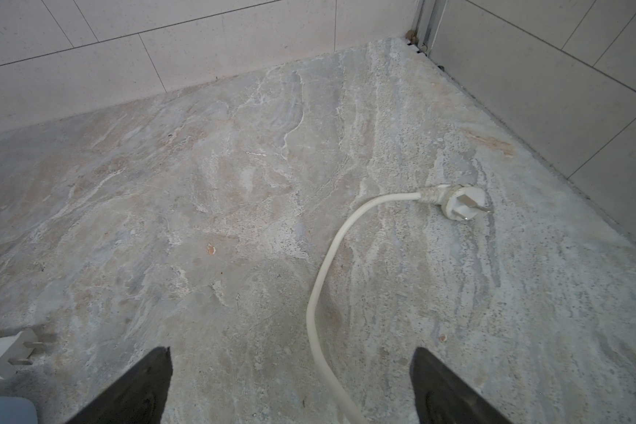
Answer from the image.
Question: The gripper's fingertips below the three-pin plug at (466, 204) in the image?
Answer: Yes.

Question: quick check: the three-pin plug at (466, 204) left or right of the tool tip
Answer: Right.

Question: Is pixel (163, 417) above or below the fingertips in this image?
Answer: Below.

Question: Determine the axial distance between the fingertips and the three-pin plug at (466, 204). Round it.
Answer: 13 cm.

